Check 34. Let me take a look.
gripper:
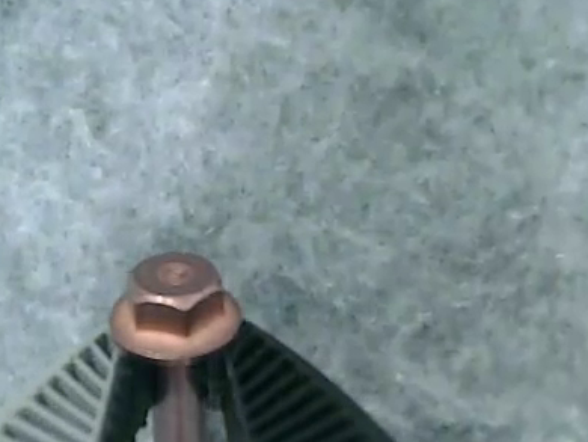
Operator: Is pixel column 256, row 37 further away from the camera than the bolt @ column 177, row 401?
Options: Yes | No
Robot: Yes
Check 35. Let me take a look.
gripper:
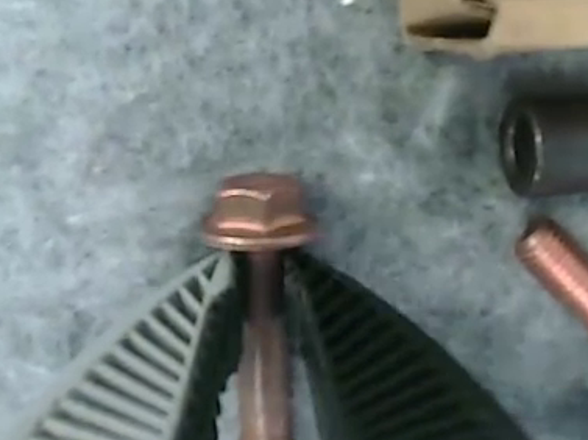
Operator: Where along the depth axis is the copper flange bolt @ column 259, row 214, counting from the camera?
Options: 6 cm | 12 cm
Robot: 12 cm
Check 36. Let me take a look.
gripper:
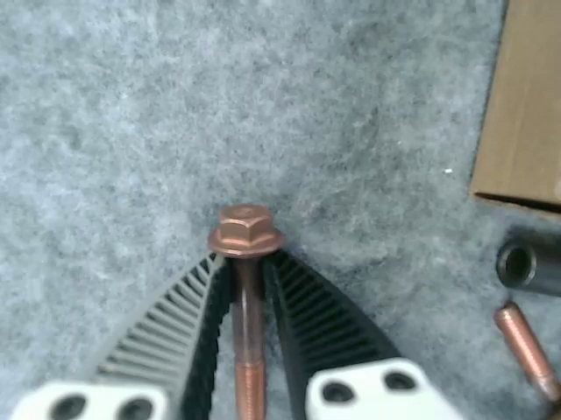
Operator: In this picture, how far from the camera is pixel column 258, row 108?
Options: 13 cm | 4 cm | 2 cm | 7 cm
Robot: 13 cm
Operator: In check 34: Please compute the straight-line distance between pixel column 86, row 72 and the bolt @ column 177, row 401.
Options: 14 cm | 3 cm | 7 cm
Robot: 7 cm
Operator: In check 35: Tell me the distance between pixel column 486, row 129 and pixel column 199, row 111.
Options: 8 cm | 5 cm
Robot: 5 cm
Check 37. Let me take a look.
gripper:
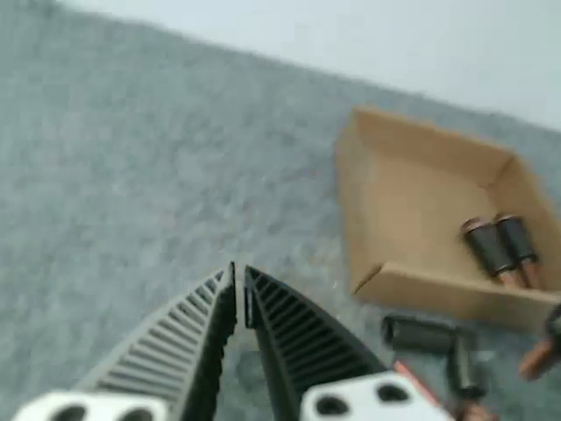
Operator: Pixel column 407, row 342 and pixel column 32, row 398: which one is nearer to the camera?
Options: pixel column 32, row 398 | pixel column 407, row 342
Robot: pixel column 32, row 398
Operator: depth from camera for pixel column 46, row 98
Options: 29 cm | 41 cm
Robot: 29 cm
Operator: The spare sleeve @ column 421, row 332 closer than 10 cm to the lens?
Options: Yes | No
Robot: No
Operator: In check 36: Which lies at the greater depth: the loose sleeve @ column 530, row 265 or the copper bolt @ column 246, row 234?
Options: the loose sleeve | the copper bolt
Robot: the loose sleeve
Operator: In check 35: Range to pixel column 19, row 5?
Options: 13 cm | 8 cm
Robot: 13 cm
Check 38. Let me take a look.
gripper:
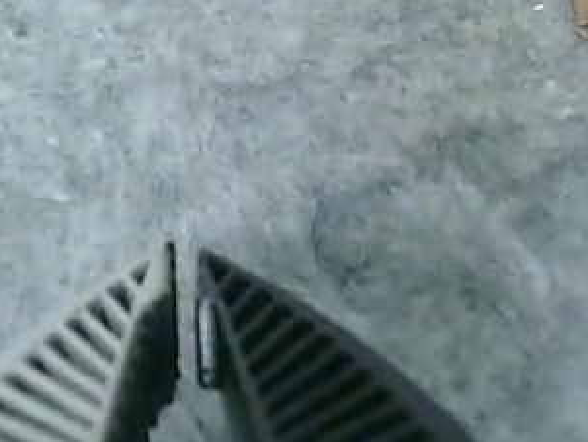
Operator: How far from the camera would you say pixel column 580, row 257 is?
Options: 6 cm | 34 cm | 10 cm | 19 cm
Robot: 19 cm
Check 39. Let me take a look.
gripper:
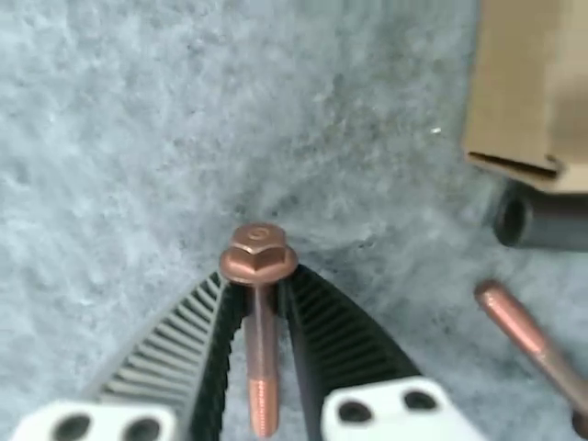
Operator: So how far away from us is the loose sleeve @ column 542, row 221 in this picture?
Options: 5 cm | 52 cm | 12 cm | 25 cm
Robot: 12 cm
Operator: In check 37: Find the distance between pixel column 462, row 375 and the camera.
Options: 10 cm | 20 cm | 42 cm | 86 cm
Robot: 20 cm
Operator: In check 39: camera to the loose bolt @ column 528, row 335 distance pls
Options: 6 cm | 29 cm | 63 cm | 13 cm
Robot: 13 cm
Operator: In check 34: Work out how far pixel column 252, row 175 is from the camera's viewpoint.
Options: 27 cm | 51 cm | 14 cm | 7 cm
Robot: 14 cm
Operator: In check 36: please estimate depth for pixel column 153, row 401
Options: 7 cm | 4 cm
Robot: 7 cm
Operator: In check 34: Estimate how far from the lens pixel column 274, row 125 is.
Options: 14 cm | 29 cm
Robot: 14 cm
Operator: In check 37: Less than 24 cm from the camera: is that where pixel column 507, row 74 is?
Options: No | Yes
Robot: No
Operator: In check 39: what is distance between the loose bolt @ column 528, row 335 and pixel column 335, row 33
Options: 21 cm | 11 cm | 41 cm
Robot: 11 cm
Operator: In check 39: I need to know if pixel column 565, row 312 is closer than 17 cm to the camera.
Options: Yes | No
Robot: Yes
